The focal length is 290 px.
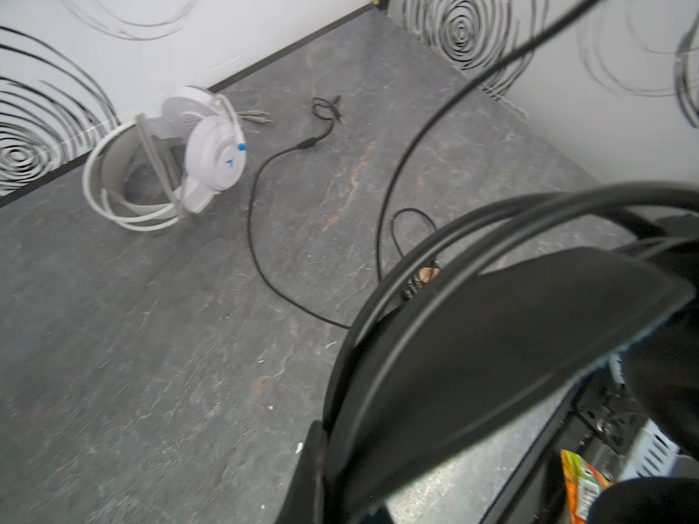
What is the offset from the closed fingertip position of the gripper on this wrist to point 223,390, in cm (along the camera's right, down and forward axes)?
(-15.0, 9.6, 25.7)

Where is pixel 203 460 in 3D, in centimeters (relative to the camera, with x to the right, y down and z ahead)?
(-16.7, 21.1, 32.2)

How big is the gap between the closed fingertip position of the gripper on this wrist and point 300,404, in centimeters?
28.9

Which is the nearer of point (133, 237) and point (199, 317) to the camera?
point (199, 317)

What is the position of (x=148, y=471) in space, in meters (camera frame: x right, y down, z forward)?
(-0.224, 0.219, 0.312)

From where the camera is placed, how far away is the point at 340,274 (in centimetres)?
42.2

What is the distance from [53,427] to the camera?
315 millimetres

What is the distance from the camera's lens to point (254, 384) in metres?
0.357

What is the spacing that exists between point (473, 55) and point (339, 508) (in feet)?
2.561

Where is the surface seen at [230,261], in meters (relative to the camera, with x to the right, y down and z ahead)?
(-0.172, 0.000, 0.411)

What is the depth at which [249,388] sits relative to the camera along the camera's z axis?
354 millimetres

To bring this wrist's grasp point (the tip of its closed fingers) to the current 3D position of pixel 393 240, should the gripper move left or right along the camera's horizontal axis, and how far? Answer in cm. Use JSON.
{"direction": "right", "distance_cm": 7.1}

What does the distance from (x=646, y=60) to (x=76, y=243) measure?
870 mm

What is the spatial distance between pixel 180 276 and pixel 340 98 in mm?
405

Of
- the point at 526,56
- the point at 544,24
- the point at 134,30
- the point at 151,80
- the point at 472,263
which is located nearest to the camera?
the point at 472,263

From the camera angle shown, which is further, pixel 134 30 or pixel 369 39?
pixel 369 39

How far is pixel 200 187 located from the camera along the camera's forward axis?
394 mm

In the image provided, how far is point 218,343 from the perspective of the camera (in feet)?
1.212

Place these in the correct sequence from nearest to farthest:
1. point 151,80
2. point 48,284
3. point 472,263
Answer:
point 472,263 → point 48,284 → point 151,80

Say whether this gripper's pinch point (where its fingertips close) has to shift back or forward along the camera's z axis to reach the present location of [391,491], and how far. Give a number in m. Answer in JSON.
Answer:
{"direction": "back", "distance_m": 0.034}

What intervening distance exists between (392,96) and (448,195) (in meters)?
0.223

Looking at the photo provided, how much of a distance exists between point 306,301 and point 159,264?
0.699 ft

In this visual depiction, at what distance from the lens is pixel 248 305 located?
39.1cm

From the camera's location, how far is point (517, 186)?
0.517 metres

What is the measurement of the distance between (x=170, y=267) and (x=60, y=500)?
26.1 centimetres

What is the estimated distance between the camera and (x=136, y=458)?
0.315m
